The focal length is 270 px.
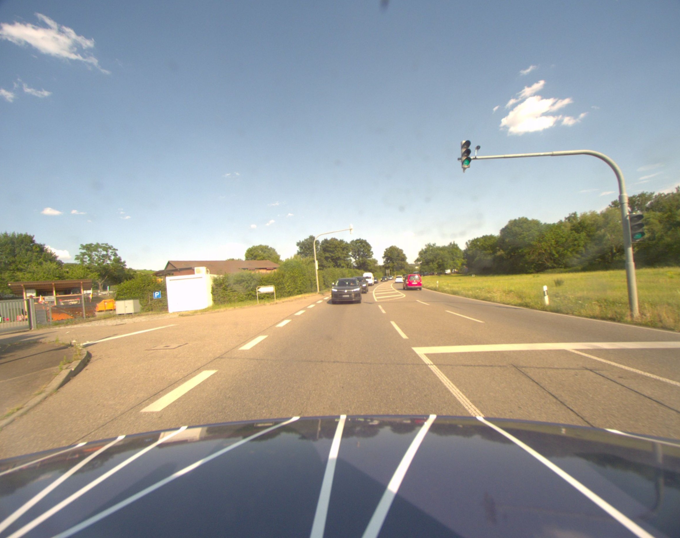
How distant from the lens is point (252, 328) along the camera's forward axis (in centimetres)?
972

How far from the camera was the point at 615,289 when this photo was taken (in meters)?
12.4

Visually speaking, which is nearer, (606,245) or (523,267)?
(606,245)

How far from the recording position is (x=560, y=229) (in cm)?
6691

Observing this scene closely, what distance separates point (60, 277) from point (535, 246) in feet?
333

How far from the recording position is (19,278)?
40738mm

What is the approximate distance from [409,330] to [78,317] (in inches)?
912

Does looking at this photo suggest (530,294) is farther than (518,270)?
No

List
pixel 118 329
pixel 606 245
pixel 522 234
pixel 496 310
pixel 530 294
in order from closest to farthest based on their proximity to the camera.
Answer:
pixel 496 310
pixel 118 329
pixel 530 294
pixel 606 245
pixel 522 234

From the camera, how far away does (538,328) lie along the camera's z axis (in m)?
7.88

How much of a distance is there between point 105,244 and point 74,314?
49690mm

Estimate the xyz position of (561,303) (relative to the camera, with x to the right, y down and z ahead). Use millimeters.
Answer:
(9211, 1457, 10791)

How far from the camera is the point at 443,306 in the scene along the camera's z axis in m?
14.1

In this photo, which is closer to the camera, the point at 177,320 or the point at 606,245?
the point at 177,320

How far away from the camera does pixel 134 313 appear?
21.2m

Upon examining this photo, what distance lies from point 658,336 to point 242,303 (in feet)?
72.2

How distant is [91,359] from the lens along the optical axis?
6807 millimetres

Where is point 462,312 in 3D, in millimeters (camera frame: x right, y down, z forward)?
(5614, 1994, 11947)

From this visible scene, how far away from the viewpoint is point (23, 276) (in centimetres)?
4186

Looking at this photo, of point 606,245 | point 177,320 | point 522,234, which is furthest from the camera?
point 522,234

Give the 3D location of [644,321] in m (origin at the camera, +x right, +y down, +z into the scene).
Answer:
(8.84, 1.53, 7.49)

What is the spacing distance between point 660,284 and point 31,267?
72.3m

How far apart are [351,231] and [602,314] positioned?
1989 cm
